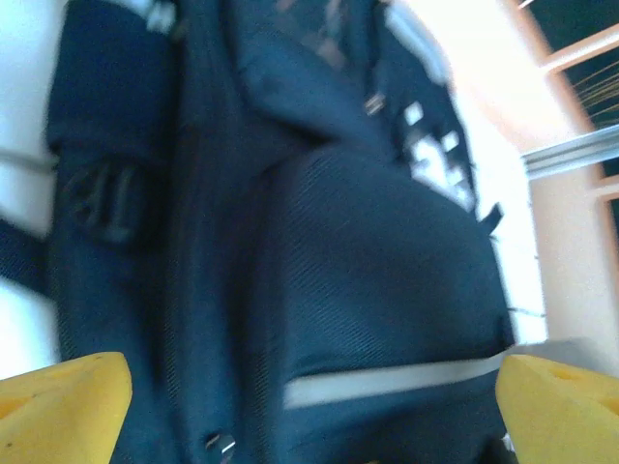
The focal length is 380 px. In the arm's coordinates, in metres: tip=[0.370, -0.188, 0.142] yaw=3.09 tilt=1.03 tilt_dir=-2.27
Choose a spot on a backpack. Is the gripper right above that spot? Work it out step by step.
Backpack: at (248, 242)
Going straight down, the gripper lands at: (179, 365)
Offset right in the image ≈ 0.018 m
Offset up in the image ≈ 0.048 m
Image right, in the arm's axes = (cos(yaw), sin(yaw)) = (cos(3.09), sin(3.09)) = (-0.999, 0.052)
Image up, in the arm's axes = (-sin(yaw), cos(yaw)) = (-0.052, -0.999)
Move = offset right × image right + offset up × image up = 0.018 × (-0.999, 0.052) + 0.048 × (-0.052, -0.999) = (-0.020, -0.047) m
New position = tip + move = (0.370, -0.188) + (-0.020, -0.047) = (0.350, -0.235) m
Length of the move = √((-0.020)² + (-0.047)²) = 0.051 m
Lined up (within 0.02 m)? 0.051 ≥ 0.02, so no
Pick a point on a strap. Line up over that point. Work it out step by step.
Strap: at (22, 250)
Going straight down, the gripper lands at: (179, 365)
Offset right in the image ≈ -0.047 m
Offset up in the image ≈ 0.046 m
Image right, in the arm's axes = (cos(yaw), sin(yaw)) = (cos(3.09), sin(3.09)) = (-0.999, 0.052)
Image up, in the arm's axes = (-sin(yaw), cos(yaw)) = (-0.052, -0.999)
Move = offset right × image right + offset up × image up = -0.047 × (-0.999, 0.052) + 0.046 × (-0.052, -0.999) = (0.045, -0.048) m
New position = tip + move = (0.370, -0.188) + (0.045, -0.048) = (0.415, -0.236) m
Length of the move = √(0.045² + (-0.048)²) = 0.066 m
Lined up before the move (within 0.02 m)? 0.066 ≥ 0.02, so no
